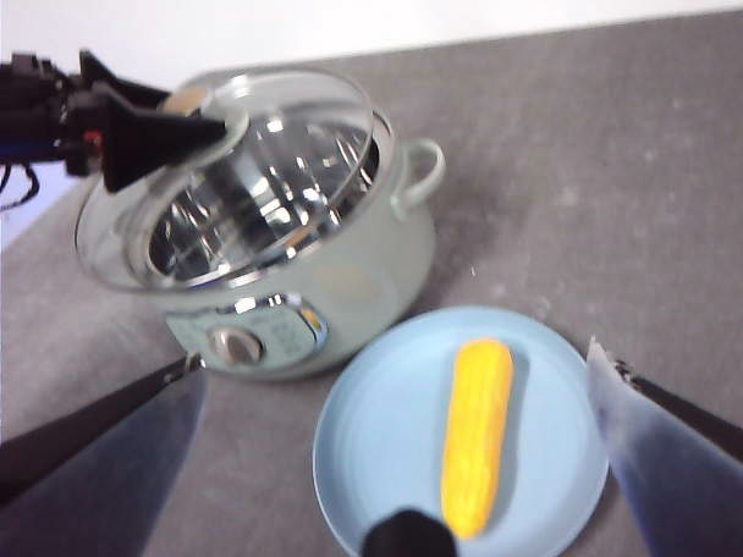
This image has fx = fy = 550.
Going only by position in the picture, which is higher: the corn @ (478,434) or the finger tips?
the finger tips
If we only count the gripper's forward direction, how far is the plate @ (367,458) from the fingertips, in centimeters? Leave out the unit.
20.1
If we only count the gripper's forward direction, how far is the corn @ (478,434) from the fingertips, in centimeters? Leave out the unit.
16.6
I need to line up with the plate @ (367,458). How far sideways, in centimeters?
left 2.3
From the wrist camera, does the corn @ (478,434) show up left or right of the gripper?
right
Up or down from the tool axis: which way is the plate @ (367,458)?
down
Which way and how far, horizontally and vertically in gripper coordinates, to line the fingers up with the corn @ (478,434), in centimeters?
right 4.9, then down 15.2
